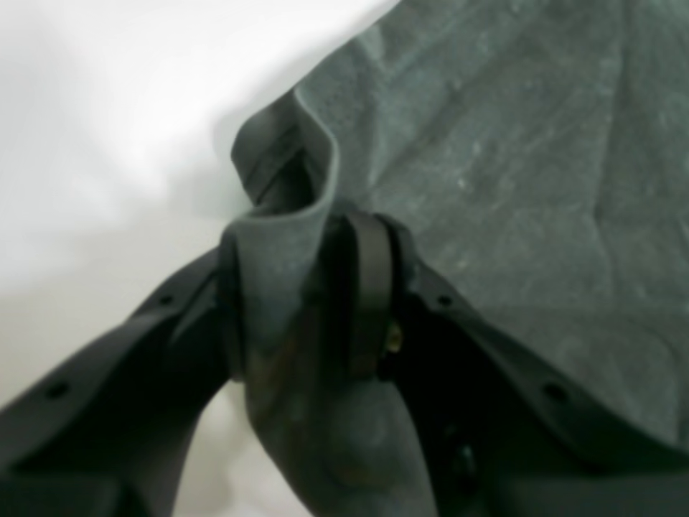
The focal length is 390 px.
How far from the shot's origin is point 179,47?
0.401 ft

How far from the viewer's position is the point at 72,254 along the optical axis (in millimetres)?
115

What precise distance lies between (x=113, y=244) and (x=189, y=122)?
0.045m

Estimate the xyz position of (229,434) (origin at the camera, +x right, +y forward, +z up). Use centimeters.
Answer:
(-3.7, 12.0, -5.6)

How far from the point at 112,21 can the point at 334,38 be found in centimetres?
7.4

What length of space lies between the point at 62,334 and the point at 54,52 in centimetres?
9.3

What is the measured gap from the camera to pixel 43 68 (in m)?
0.121

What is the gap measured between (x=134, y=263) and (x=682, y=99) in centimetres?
19.4

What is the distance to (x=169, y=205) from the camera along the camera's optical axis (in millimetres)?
117

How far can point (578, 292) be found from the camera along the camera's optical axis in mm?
137

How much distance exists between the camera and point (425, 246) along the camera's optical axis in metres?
0.130

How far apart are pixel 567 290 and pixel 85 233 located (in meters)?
0.158

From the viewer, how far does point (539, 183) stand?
138mm

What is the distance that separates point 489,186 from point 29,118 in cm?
15.4

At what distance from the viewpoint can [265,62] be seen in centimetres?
12.2

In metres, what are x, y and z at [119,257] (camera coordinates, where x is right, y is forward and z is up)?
(-0.070, 0.115, 0.000)

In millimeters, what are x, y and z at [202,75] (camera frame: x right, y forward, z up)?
(-46, 122, 59)

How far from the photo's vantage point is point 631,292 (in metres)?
0.139
